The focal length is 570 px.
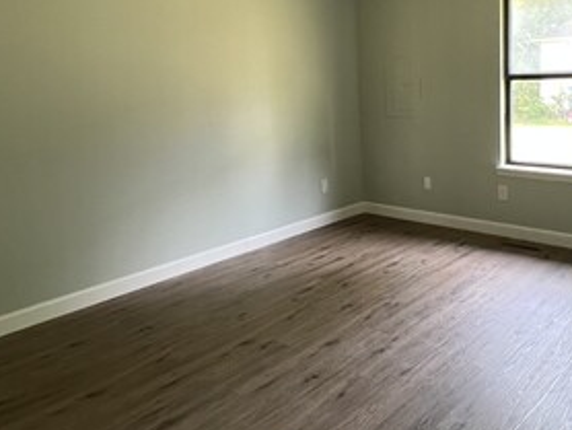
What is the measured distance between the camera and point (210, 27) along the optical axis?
4.12 meters

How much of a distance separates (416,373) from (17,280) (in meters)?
2.30

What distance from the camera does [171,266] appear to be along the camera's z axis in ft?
13.8

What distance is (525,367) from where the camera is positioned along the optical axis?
8.77 ft

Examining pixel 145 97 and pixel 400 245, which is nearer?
pixel 145 97

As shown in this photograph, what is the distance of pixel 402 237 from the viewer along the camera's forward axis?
478 centimetres

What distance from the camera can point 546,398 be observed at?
244 cm

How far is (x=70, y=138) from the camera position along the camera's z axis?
3.59 m

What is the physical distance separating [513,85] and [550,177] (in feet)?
2.64

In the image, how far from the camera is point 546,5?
4003 millimetres

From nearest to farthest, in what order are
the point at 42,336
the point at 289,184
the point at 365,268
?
the point at 42,336 < the point at 365,268 < the point at 289,184

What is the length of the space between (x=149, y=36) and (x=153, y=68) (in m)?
0.22

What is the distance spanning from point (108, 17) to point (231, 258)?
196 centimetres

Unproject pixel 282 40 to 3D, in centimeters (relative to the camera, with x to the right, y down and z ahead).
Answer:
(-1, -148, 463)

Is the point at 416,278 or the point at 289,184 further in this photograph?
the point at 289,184

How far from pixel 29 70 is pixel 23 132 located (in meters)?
0.36

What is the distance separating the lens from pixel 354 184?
556cm

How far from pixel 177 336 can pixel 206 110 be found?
1.70m

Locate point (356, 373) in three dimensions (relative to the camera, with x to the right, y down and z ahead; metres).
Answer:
(0.35, 0.72, 2.75)

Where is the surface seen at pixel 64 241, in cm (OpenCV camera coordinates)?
(-131, 13, 365)

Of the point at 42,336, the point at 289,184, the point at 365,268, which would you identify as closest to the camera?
the point at 42,336

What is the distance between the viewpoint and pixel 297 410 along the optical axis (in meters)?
2.53

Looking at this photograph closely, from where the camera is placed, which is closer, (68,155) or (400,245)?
(68,155)
